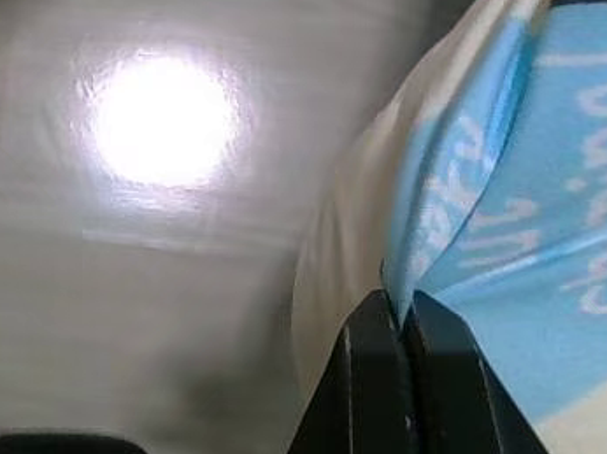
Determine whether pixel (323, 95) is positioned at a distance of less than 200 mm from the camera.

No

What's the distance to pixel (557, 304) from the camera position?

Roughly 11.8 cm

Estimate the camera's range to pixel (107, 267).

Roughly 51.8 cm

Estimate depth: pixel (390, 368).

Roughly 8.4 cm

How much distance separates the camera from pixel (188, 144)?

Roughly 52.3 cm

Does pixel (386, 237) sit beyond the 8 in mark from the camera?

No

